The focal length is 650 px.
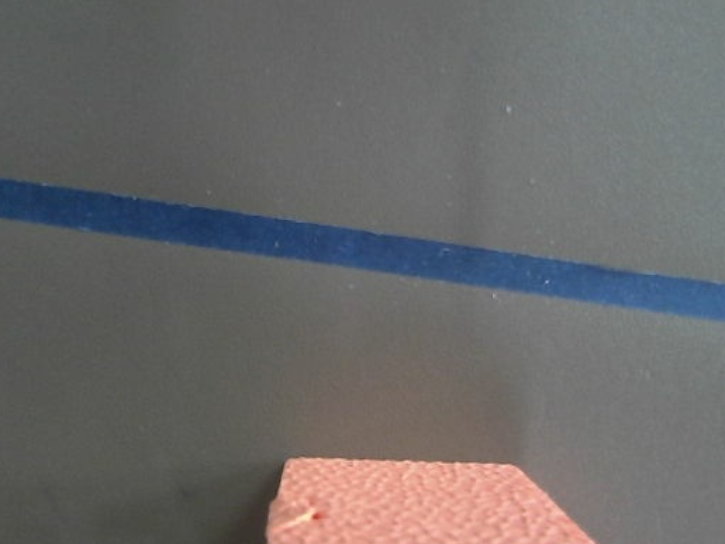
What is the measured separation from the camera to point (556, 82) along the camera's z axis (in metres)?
0.169

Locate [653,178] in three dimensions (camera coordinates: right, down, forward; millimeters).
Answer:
(76, -24, 170)

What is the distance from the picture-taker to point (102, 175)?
164 mm

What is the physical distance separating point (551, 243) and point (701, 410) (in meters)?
0.060

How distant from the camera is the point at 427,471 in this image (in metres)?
0.158

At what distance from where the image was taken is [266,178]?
0.165 metres

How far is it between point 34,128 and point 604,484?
0.560 feet

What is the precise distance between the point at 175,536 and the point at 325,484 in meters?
0.047

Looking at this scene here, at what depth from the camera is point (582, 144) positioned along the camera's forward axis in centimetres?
16.9

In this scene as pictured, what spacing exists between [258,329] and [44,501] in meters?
0.068

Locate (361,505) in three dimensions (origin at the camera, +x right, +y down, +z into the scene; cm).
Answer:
(0.0, 4.8, 13.3)

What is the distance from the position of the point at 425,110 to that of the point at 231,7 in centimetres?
5.5

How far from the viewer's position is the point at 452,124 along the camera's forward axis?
0.551 ft

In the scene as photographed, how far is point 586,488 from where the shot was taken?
0.168 m

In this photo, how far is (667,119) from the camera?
0.171 m

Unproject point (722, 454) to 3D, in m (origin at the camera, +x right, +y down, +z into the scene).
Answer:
(0.095, 0.048, 0.170)

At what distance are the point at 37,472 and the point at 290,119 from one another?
0.357ft

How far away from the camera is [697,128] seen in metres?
0.171
